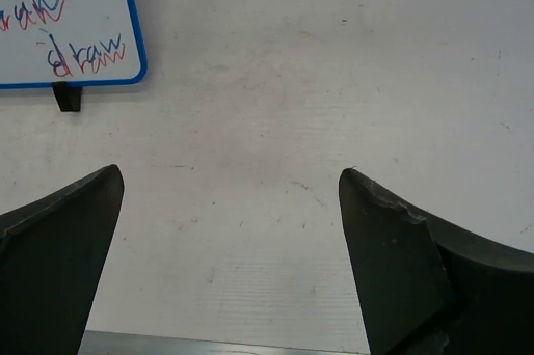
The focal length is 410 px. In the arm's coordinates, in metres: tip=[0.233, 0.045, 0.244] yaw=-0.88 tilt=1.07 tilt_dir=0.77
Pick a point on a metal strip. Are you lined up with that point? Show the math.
Metal strip: pixel (106, 353)
Where the gripper would land, going straight down: (275, 194)
Offset right in the picture: about -0.158 m
Offset up in the picture: about -0.149 m
Picture right, in the arm's axes = (cos(yaw), sin(yaw)) = (cos(-0.88), sin(-0.88)) = (0.637, -0.771)
Picture up, in the arm's axes = (-sin(yaw), cos(yaw)) = (0.771, 0.637)
Move = offset right * picture right + offset up * picture up = -0.158 * (0.637, -0.771) + (-0.149) * (0.771, 0.637) = (-0.216, 0.027) m
New position = tip + move = (0.233, 0.045) + (-0.216, 0.027) = (0.017, 0.072) m
Distance to move = sqrt((-0.216)^2 + 0.027^2) = 0.218 m
Lined up (within 0.02 m)? 0.218 >= 0.02, so no
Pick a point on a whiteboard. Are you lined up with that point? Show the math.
Whiteboard: pixel (25, 3)
Where the gripper would land, going straight down: (275, 194)
Offset right in the picture: about -0.211 m
Offset up in the picture: about 0.162 m
Picture right, in the arm's axes = (cos(yaw), sin(yaw)) = (cos(-0.88), sin(-0.88)) = (0.637, -0.771)
Picture up, in the arm's axes = (-sin(yaw), cos(yaw)) = (0.771, 0.637)
Move = offset right * picture right + offset up * picture up = -0.211 * (0.637, -0.771) + 0.162 * (0.771, 0.637) = (-0.010, 0.266) m
New position = tip + move = (0.233, 0.045) + (-0.010, 0.266) = (0.223, 0.311) m
Distance to move = sqrt((-0.010)^2 + 0.266^2) = 0.266 m
Lined up (within 0.02 m)? 0.266 >= 0.02, so no
